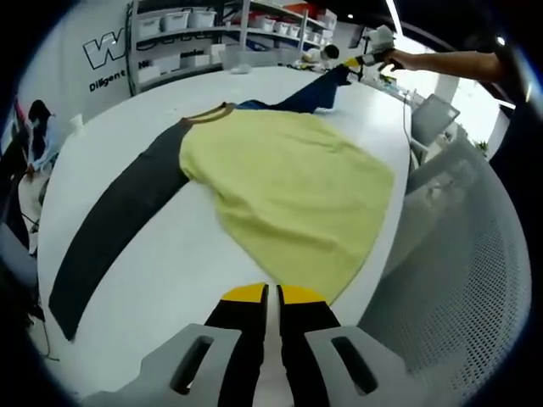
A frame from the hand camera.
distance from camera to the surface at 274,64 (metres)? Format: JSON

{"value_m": 1.329}

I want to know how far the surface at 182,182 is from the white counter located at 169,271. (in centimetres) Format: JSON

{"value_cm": 12.4}

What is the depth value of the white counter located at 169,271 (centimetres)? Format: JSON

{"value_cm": 14.4}

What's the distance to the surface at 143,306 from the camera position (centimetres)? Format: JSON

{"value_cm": 11.4}

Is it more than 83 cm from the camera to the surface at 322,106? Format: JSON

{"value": false}

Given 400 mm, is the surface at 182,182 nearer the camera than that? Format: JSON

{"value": true}

